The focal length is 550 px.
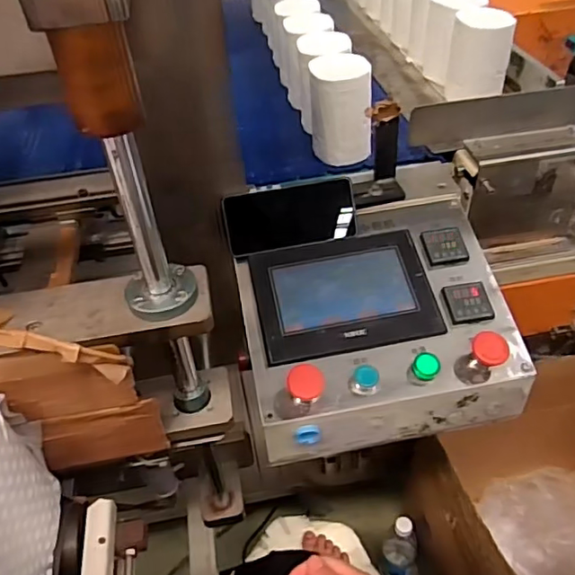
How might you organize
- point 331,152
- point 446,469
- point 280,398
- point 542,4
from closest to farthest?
point 280,398 < point 331,152 < point 446,469 < point 542,4

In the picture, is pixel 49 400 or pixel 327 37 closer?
pixel 49 400

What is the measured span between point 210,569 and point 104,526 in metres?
0.449

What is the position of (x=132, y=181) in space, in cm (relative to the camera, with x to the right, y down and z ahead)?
(-9.9, -6.8, 35.3)

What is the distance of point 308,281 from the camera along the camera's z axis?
64.6cm

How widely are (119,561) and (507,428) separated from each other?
1.093m

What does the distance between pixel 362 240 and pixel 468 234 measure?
13.6 cm

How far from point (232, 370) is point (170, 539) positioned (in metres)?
0.722

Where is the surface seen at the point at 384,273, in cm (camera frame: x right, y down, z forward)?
(11.7, -1.7, 66.5)

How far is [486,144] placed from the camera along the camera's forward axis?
0.783m

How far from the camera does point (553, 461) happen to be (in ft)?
4.376

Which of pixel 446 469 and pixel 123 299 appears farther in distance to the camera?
pixel 446 469

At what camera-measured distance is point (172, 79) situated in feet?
1.841

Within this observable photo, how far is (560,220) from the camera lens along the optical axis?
2.821 ft

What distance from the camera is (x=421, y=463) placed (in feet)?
3.347

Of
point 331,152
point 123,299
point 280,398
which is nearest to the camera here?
point 123,299

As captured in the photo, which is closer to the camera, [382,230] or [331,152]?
[382,230]

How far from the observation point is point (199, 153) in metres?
0.616

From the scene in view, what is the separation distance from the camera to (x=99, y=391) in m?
0.433

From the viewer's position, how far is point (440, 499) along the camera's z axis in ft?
3.145

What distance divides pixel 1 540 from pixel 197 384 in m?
0.191

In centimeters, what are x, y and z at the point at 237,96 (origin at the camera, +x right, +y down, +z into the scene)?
(-8.6, -32.9, 95.6)

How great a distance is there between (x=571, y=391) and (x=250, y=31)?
1.096 meters
